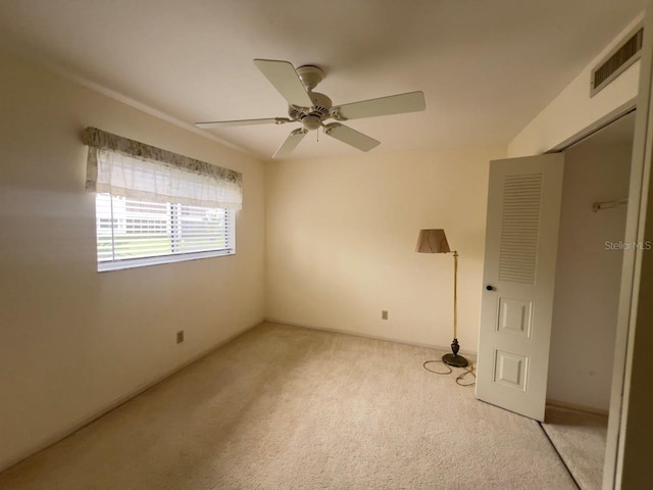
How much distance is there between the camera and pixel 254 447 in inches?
68.7

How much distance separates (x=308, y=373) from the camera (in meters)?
2.67

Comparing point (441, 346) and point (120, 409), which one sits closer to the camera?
point (120, 409)

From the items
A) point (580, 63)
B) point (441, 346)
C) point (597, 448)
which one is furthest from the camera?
point (441, 346)

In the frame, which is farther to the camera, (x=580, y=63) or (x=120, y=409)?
(x=120, y=409)

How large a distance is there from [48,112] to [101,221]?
0.73 meters

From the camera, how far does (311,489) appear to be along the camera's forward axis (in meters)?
1.48

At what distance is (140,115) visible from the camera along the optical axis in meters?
2.22

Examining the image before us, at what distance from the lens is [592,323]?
211 centimetres

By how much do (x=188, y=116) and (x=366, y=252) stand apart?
2.39 metres

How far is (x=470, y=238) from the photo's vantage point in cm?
307

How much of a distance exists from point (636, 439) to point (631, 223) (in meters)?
0.61

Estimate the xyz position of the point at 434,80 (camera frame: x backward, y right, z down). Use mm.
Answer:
(-1696, 675, -1034)

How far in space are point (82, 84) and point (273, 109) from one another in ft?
4.18

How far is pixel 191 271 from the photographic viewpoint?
2.76 meters

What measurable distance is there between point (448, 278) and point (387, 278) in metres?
0.71

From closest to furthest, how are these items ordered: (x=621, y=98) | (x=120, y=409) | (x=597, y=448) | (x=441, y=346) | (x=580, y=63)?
(x=621, y=98) → (x=580, y=63) → (x=597, y=448) → (x=120, y=409) → (x=441, y=346)

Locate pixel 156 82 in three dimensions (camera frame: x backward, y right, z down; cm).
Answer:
(-180, -113, -108)

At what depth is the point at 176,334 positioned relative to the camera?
2613 millimetres

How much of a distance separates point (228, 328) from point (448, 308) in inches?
104

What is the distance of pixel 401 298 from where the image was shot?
3.36 metres

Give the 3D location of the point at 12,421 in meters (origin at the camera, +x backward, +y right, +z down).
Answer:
(-1.58, -1.83, 1.03)

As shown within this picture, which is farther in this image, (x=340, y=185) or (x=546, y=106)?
(x=340, y=185)
